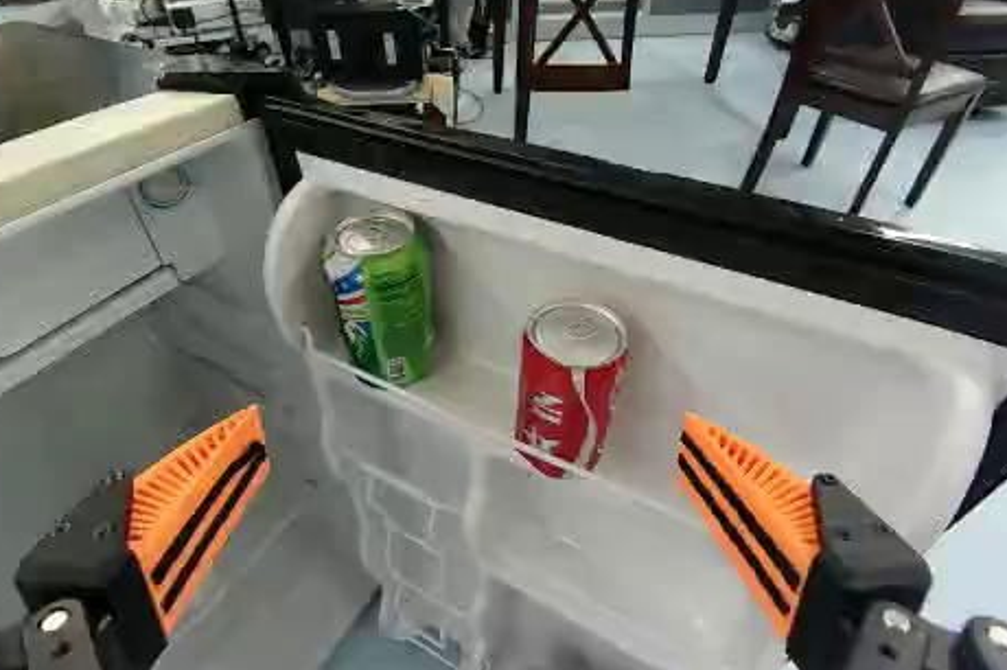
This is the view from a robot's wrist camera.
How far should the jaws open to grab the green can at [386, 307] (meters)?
0.060 m
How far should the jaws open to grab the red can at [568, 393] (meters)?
0.051 m
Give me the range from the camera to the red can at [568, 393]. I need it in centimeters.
27.1 cm
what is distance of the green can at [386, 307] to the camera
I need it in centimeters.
32.3 cm
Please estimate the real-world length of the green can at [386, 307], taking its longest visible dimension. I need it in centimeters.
11.8 cm
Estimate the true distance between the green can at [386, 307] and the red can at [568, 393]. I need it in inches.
4.9 in
